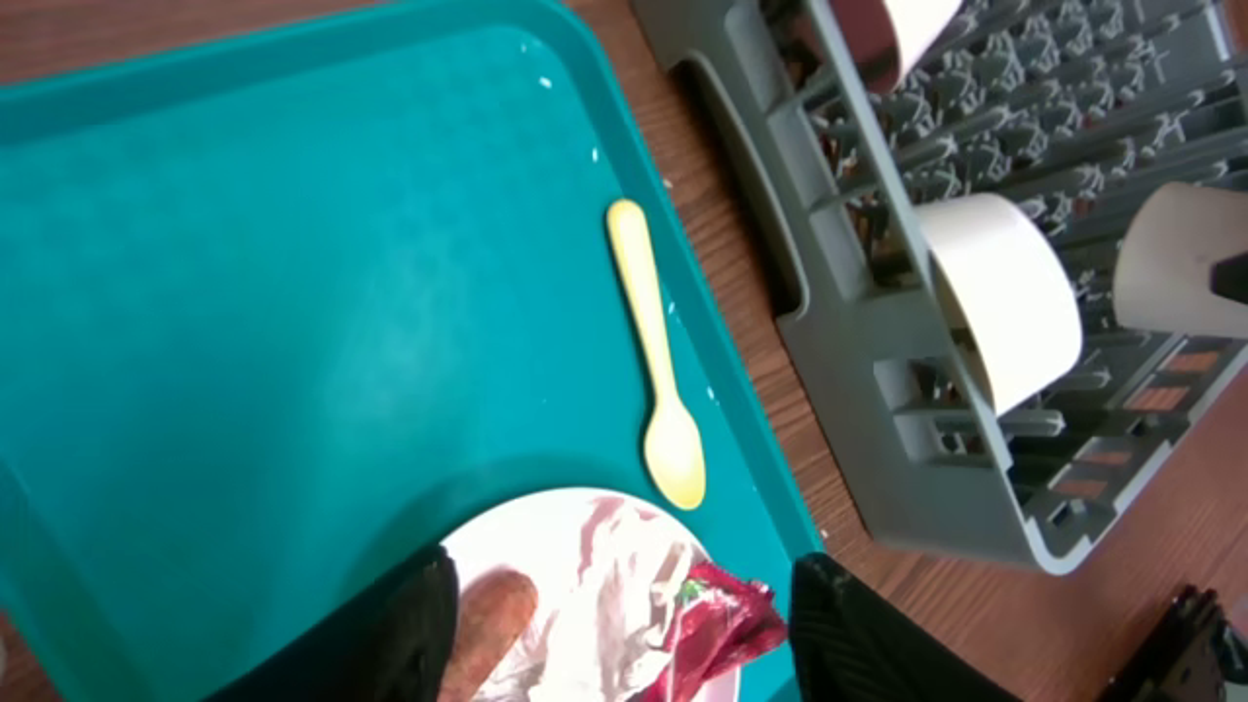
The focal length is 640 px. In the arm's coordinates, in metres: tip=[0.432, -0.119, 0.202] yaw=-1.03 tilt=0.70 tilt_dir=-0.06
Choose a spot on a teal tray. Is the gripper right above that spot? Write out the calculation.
Teal tray: pixel (322, 359)
Going straight down, the gripper lands at: (424, 469)
Offset right in the picture: about -0.043 m
Offset up in the picture: about 0.047 m
Picture right, in the arm's axes = (cos(yaw), sin(yaw)) = (cos(-1.03), sin(-1.03)) = (0.515, -0.857)
Picture up, in the arm's axes = (-sin(yaw), cos(yaw)) = (0.857, 0.515)
Move = offset right * picture right + offset up * picture up = -0.043 * (0.515, -0.857) + 0.047 * (0.857, 0.515) = (0.018, 0.061) m
Goal = tip + move = (0.432, -0.119) + (0.018, 0.061) = (0.450, -0.058) m
Distance to move = sqrt(0.018^2 + 0.061^2) = 0.064 m
Lined up (within 0.02 m)? 0.064 >= 0.02, so no
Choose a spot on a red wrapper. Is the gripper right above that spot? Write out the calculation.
Red wrapper: pixel (726, 630)
Going straight down, the gripper lands at: (424, 469)
Offset right in the picture: about 0.131 m
Offset up in the picture: about -0.074 m
Picture right, in the arm's axes = (cos(yaw), sin(yaw)) = (cos(-1.03), sin(-1.03)) = (0.515, -0.857)
Picture up, in the arm's axes = (-sin(yaw), cos(yaw)) = (0.857, 0.515)
Move = offset right * picture right + offset up * picture up = 0.131 * (0.515, -0.857) + (-0.074) * (0.857, 0.515) = (0.004, -0.150) m
Goal = tip + move = (0.432, -0.119) + (0.004, -0.150) = (0.436, -0.269) m
Distance to move = sqrt(0.004^2 + (-0.150)^2) = 0.150 m
Lined up (within 0.02 m)? 0.150 >= 0.02, so no
